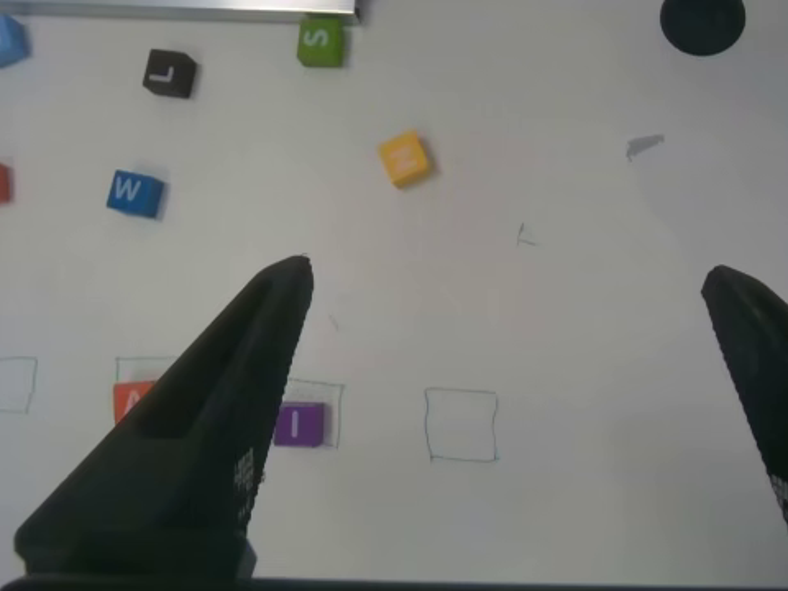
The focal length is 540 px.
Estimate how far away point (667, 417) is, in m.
0.357
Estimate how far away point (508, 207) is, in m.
0.379
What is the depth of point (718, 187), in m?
0.368
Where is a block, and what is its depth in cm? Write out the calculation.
Location: (168, 81)
Edge pixels: (165, 96), (175, 51)
Apparent size = sqrt((175 - 165)**2 + (96 - 51)**2) = 46 px
Physical size ~ 3.4 cm
Distance from the camera = focal length * physical size / apparent size = 540 * 3.4 / 46 = 39.9 cm
